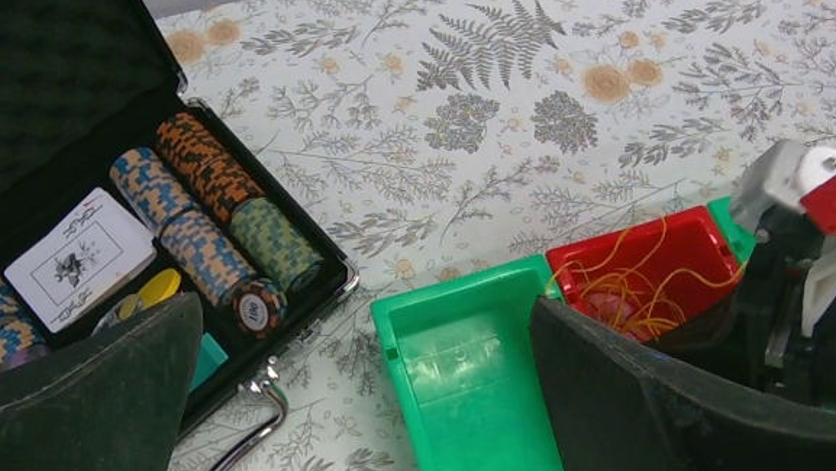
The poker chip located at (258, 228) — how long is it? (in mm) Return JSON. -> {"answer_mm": 75}
